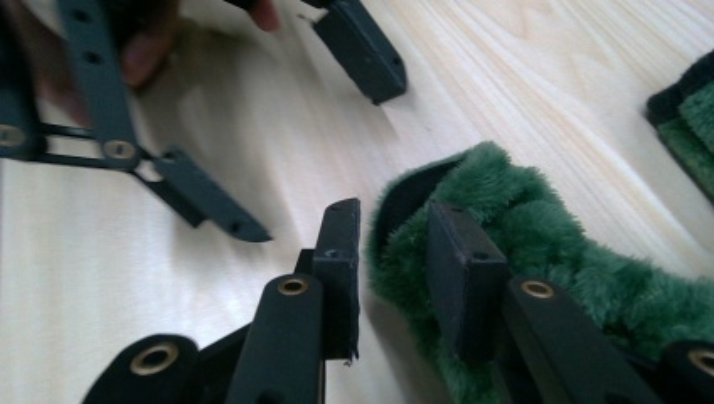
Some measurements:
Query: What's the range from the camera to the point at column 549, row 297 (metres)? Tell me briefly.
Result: Seen from the camera, the point at column 549, row 297 lies at a depth of 0.066m.
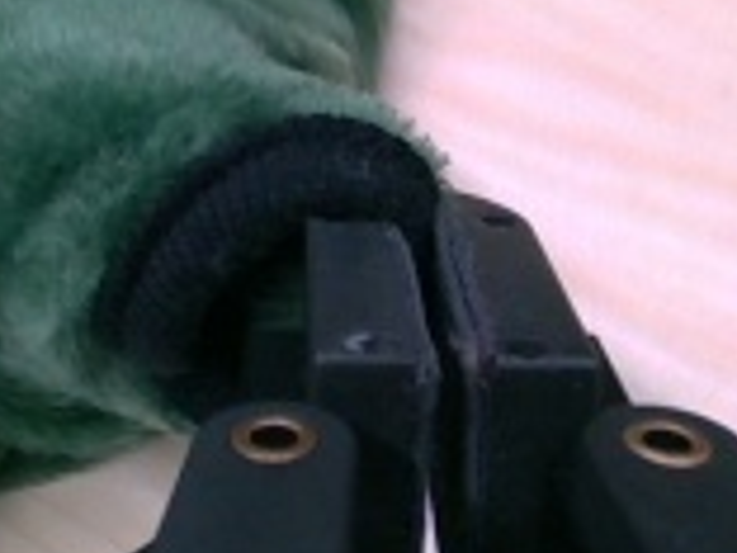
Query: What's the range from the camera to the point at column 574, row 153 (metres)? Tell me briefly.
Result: Seen from the camera, the point at column 574, row 153 lies at a depth of 0.232m.
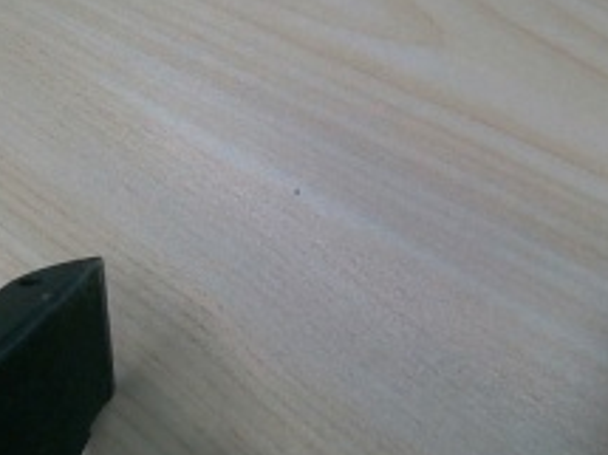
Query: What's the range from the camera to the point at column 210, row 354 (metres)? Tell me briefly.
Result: Seen from the camera, the point at column 210, row 354 lies at a depth of 0.101m.
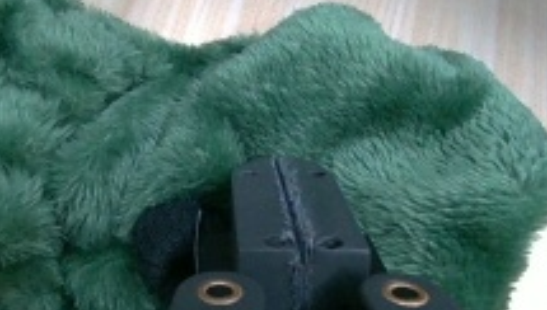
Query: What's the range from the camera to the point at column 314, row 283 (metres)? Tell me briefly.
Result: Seen from the camera, the point at column 314, row 283 lies at a depth of 0.078m.
